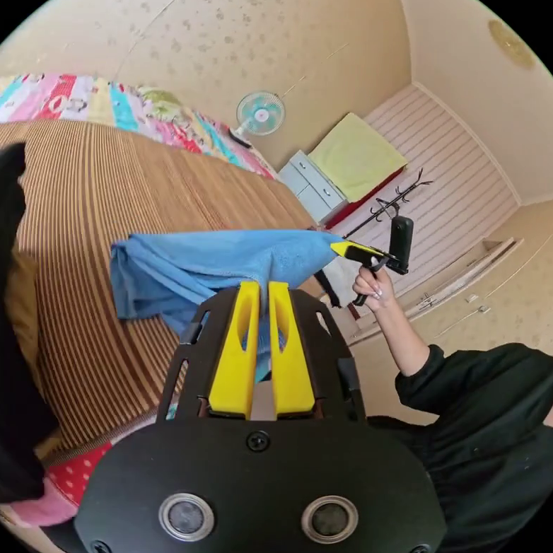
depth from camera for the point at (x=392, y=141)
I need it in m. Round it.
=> 2.9 m
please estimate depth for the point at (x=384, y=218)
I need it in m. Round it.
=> 3.3 m
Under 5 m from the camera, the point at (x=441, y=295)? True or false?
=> True
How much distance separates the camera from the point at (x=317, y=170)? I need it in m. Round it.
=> 3.1 m
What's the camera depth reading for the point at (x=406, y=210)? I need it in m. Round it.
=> 3.1 m
